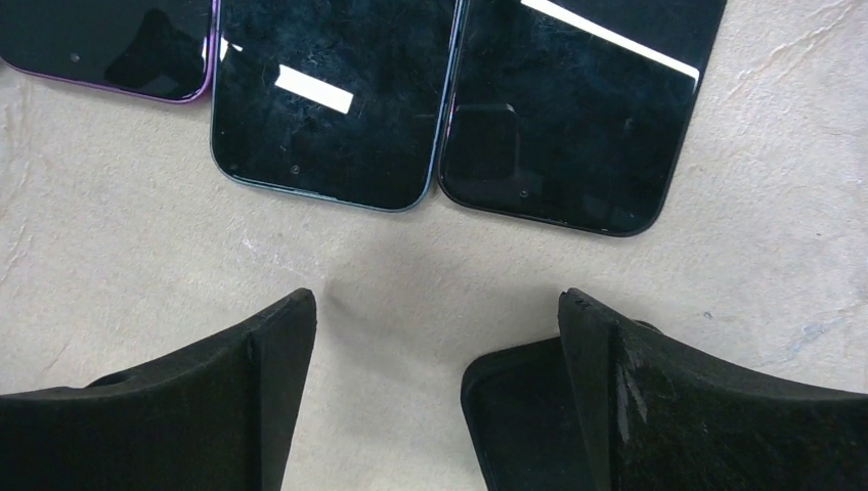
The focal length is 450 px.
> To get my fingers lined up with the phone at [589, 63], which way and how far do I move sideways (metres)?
right: 0.045 metres
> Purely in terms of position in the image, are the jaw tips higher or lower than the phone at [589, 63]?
lower
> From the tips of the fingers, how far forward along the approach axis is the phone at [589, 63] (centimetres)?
4.3 centimetres
